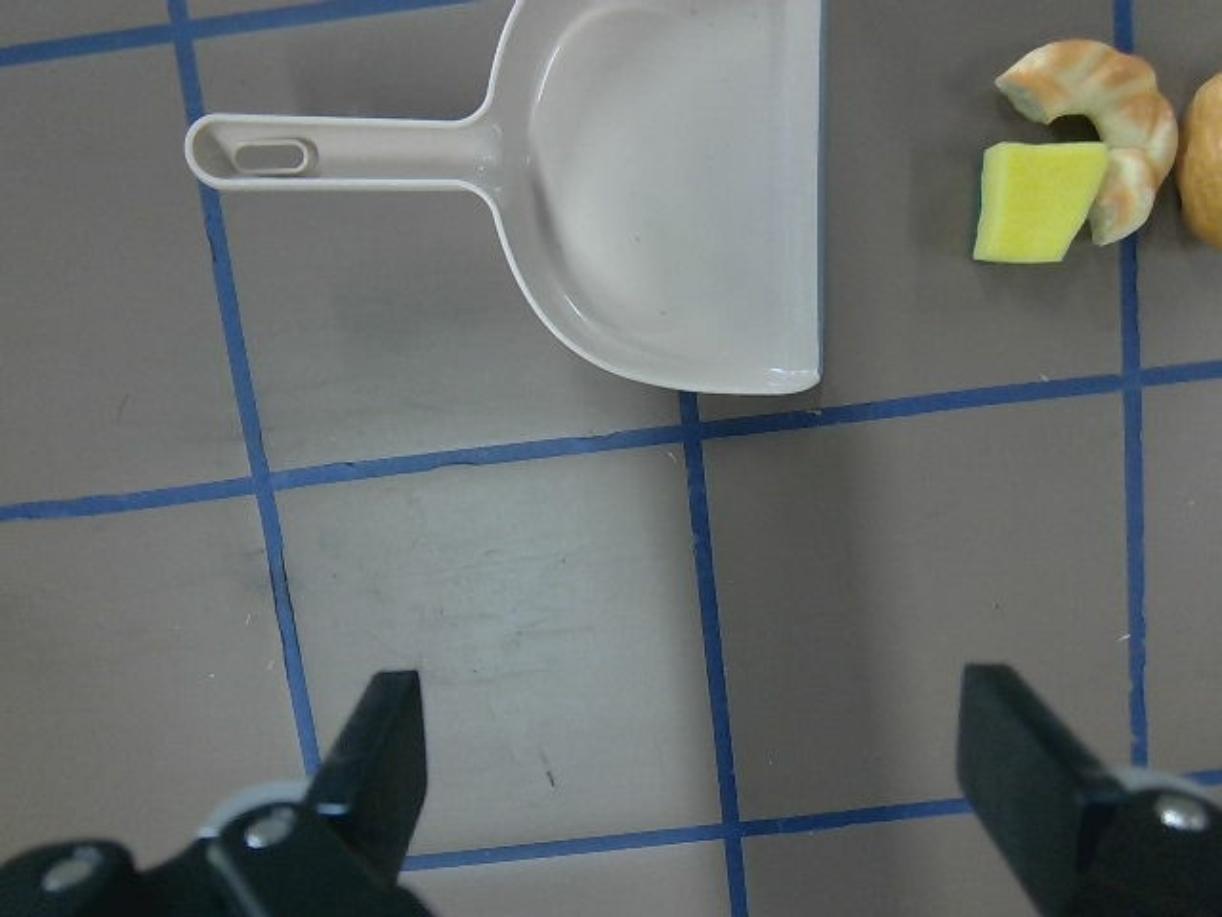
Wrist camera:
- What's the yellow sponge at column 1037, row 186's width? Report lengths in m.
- 0.052 meters.
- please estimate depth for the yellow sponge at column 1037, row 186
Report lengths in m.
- 0.439 meters.
